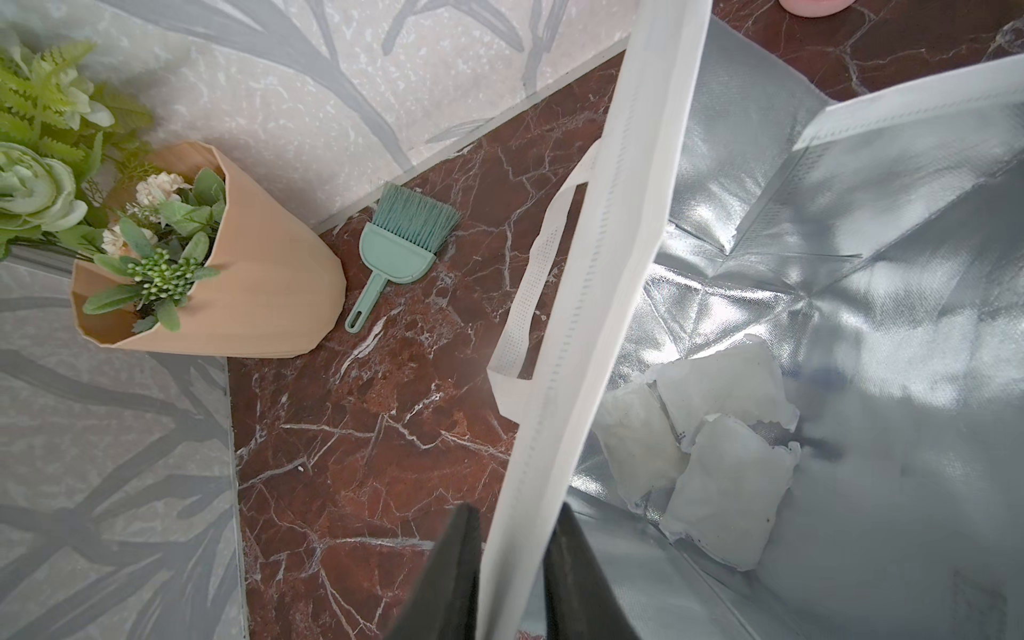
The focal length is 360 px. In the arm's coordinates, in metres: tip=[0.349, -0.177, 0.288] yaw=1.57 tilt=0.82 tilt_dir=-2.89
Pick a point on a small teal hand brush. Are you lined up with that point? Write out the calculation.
Small teal hand brush: pixel (396, 251)
Going straight down, the gripper lands at: (510, 520)
Error right in the picture: about -0.227 m
Error up in the picture: about 0.243 m
Picture right, in the arm's axes = (cos(yaw), sin(yaw)) = (cos(1.57), sin(1.57)) = (0.001, 1.000)
Picture up, in the arm's axes = (-sin(yaw), cos(yaw)) = (-1.000, 0.001)
Move = error right * picture right + error up * picture up = -0.227 * (0.001, 1.000) + 0.243 * (-1.000, 0.001) = (-0.243, -0.227) m
Goal = tip + move = (0.349, -0.177) + (-0.243, -0.227) = (0.106, -0.404) m
Length of the move = sqrt((-0.243)^2 + (-0.227)^2) = 0.333 m
Lined up (within 0.02 m)? 0.333 >= 0.02, so no
